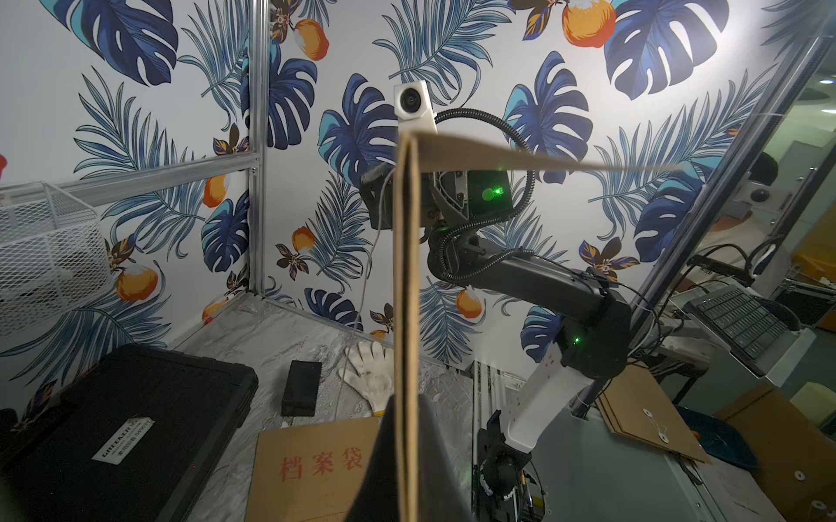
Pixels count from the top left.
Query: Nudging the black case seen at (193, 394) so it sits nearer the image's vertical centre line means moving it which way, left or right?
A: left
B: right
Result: B
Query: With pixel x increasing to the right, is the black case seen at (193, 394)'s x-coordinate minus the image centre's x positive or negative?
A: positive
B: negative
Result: B
